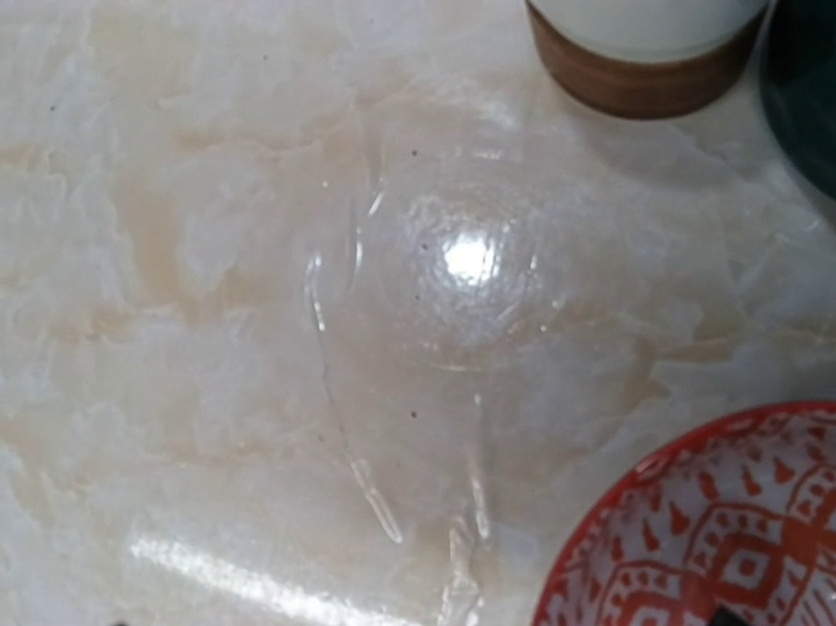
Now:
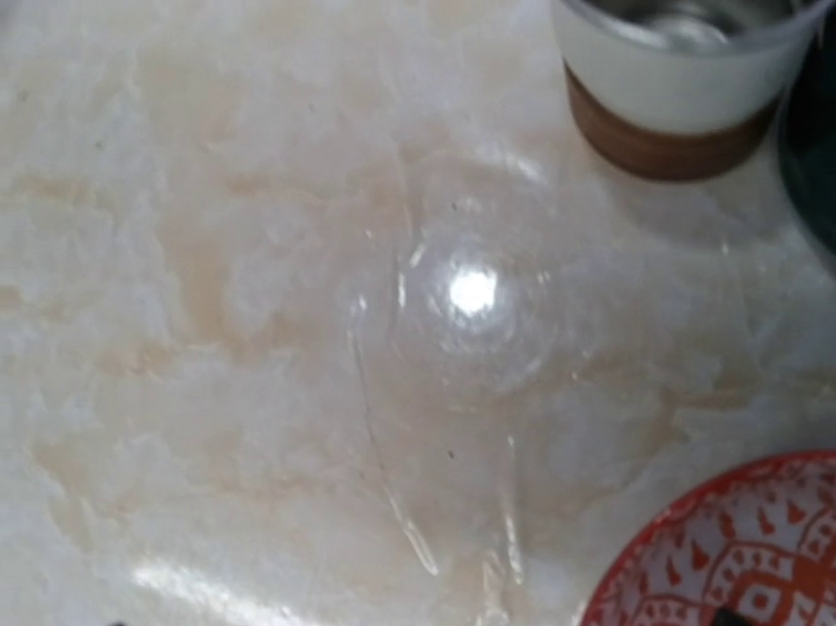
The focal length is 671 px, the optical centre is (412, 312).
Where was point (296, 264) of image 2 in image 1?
[251, 220]
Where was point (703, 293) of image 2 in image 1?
[681, 238]
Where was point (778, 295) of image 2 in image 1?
[762, 238]
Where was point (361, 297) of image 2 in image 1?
[317, 252]
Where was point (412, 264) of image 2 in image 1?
[371, 216]
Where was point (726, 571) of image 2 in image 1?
[709, 535]
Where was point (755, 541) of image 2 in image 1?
[739, 502]
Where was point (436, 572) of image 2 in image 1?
[400, 540]
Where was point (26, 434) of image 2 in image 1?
out of view
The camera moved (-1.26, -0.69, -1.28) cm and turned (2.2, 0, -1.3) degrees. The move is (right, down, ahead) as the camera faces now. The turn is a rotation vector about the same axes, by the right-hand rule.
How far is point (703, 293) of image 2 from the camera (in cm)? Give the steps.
Match in image 1: (681, 238)
Lens distortion: too large to triangulate
Depth by eye ≈ 20.0 cm
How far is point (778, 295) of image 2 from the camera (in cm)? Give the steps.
Match in image 1: (762, 238)
Lens distortion: too large to triangulate
Depth by eye ≈ 19.4 cm
